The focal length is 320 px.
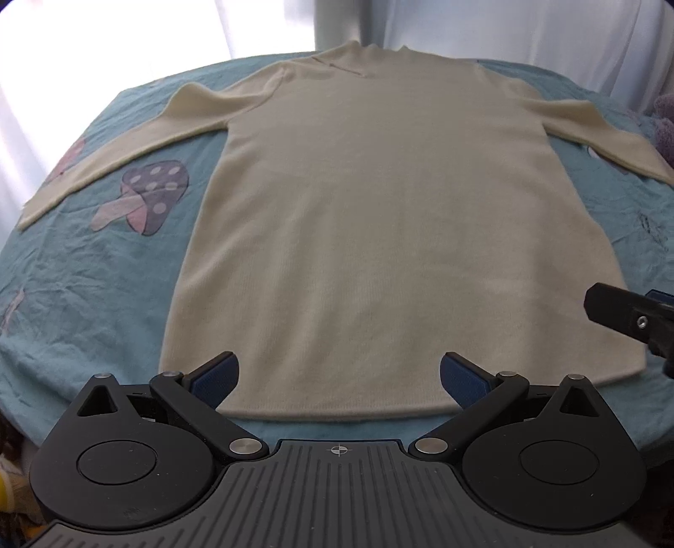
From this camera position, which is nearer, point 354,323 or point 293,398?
point 293,398

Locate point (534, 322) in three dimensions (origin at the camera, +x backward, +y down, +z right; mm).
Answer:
(-184, 29, 134)

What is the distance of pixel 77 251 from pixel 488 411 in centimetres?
40.9

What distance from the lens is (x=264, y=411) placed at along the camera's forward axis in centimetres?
17.5

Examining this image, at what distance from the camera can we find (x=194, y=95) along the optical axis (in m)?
0.362

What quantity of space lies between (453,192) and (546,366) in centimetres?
16.2

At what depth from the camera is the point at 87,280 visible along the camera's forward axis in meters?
0.253

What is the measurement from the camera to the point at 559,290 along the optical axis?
7.66 inches

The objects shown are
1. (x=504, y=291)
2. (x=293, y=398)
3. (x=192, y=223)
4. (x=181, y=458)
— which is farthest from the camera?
(x=192, y=223)

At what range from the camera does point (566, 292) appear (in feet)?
0.634

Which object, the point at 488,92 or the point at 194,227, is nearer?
the point at 194,227

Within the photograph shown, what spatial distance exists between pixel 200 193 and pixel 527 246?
30.4cm

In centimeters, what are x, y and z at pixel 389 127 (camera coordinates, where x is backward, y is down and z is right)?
(-31.1, -16.5, 5.5)

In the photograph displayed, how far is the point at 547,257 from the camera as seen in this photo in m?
0.210

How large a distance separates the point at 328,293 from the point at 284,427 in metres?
0.093

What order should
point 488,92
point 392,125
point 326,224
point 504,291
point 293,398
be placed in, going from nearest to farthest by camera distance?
1. point 293,398
2. point 504,291
3. point 326,224
4. point 392,125
5. point 488,92

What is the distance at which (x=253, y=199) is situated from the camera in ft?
0.880

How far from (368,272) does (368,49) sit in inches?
17.53

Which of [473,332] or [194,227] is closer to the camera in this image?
[473,332]

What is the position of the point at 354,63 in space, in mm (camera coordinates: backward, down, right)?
(-414, -343, 25)

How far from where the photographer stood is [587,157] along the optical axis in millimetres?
288

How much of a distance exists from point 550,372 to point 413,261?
12.5cm

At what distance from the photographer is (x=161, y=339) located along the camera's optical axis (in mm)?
213
